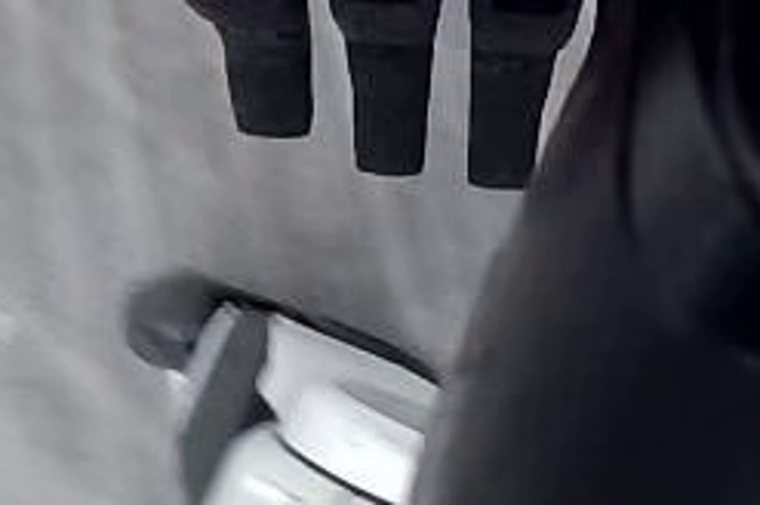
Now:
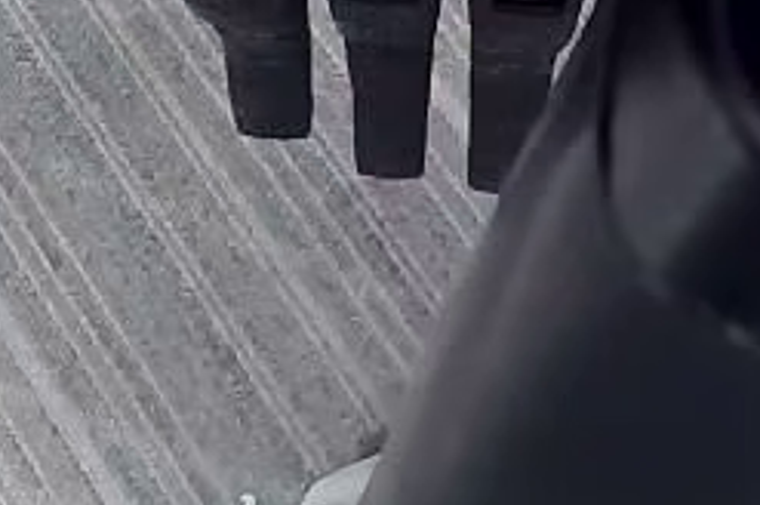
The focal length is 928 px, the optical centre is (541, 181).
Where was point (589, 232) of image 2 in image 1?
on the gripper
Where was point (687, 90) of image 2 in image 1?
moved
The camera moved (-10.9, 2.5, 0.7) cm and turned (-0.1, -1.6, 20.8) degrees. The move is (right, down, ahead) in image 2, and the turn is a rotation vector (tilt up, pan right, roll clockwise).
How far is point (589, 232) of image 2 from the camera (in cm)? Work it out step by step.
In image 1: it moves with the camera, so can't triangulate
Depth ≈ 6.3 cm
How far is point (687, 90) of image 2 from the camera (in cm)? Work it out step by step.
In image 1: it moved, so can't triangulate
Depth ≈ 5.7 cm
